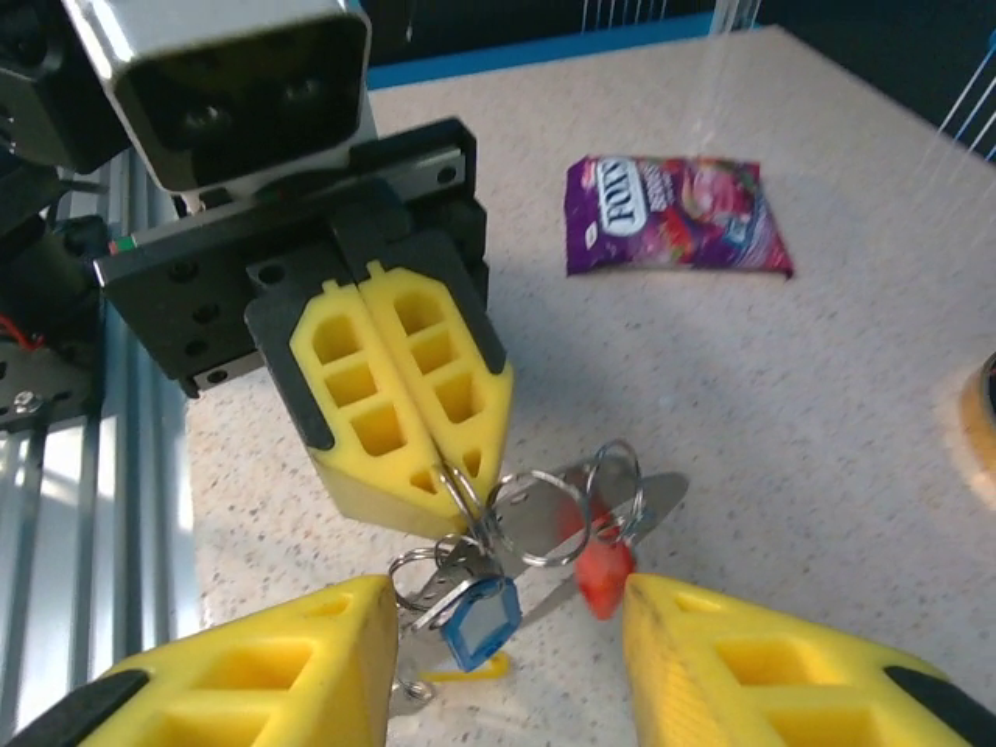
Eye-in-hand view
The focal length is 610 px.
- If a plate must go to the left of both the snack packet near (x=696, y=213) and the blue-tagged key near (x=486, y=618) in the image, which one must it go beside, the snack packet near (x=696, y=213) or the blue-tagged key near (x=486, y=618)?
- The blue-tagged key
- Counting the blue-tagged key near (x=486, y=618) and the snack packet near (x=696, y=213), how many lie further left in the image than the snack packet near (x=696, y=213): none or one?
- One
